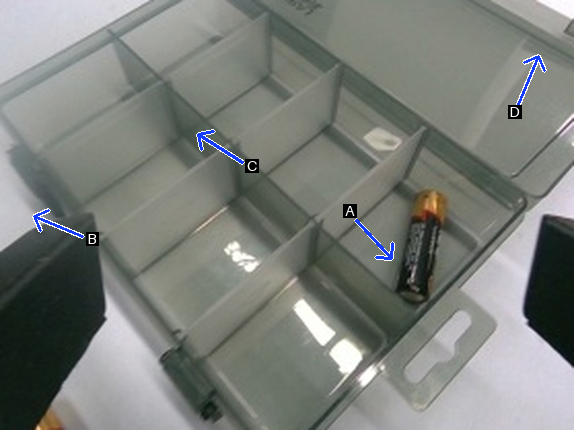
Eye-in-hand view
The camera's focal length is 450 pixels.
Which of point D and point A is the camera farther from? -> point D
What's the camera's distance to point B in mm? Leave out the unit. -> 214
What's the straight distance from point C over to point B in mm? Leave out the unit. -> 91
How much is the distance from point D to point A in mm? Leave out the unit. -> 152
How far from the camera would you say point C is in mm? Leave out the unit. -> 209
